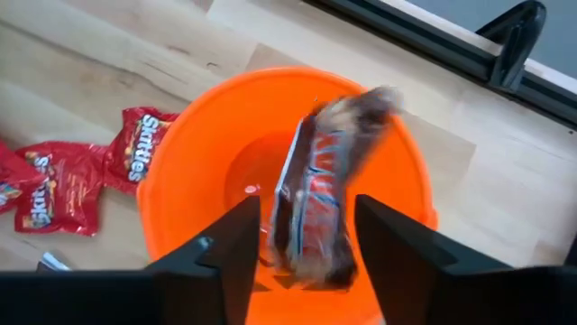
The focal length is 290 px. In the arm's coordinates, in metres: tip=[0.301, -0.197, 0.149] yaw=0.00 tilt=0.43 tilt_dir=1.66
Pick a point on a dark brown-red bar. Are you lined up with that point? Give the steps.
Dark brown-red bar: at (315, 190)
Spot straight below the gripper: (315, 209)
Offset right in the image ≈ -0.001 m
Offset up in the image ≈ 0.007 m
Image right, in the arm's axes = (cos(yaw), sin(yaw)) = (cos(0.00), sin(0.00)) = (1.000, 0.000)
Image up, in the arm's axes = (-sin(yaw), cos(yaw)) = (0.000, 1.000)
Move = offset right · image right + offset up · image up = -0.001 · (1.000, 0.000) + 0.007 · (0.000, 1.000) = (-0.001, 0.007) m
Target = tip + move = (0.301, -0.197) + (-0.001, 0.007) = (0.300, -0.190) m
Length of the move = √((-0.001)² + 0.007²) = 0.007 m
Lined up (within 0.02 m)? 0.007 < 0.02, so yes
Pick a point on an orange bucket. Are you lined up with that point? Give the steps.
Orange bucket: at (180, 181)
Spot straight below the gripper: (315, 209)
Offset right in the image ≈ -0.075 m
Offset up in the image ≈ 0.010 m
Image right, in the arm's axes = (cos(yaw), sin(yaw)) = (cos(0.00), sin(0.00)) = (1.000, 0.000)
Image up, in the arm's axes = (-sin(yaw), cos(yaw)) = (0.000, 1.000)
Move = offset right · image right + offset up · image up = -0.075 · (1.000, 0.000) + 0.010 · (0.000, 1.000) = (-0.075, 0.010) m
Target = tip + move = (0.301, -0.197) + (-0.075, 0.010) = (0.226, -0.187) m
Length of the move = √((-0.075)² + 0.010²) = 0.076 m
Lined up (within 0.02 m)? 0.076 ≥ 0.02, so no
